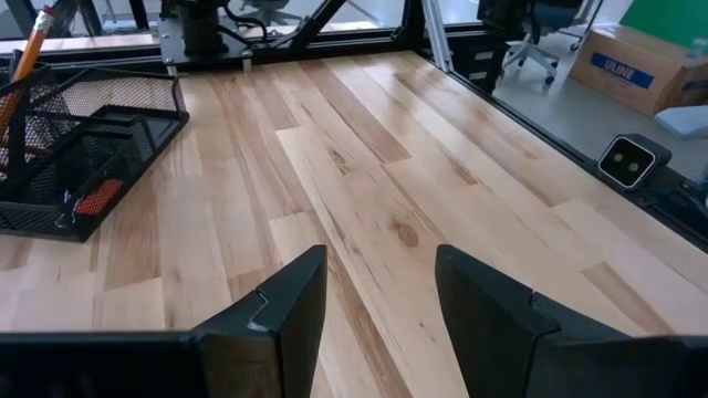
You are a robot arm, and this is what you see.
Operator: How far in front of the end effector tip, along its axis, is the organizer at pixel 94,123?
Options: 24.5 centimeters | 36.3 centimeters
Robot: 24.5 centimeters
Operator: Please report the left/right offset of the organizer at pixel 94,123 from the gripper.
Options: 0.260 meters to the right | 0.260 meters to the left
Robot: 0.260 meters to the left
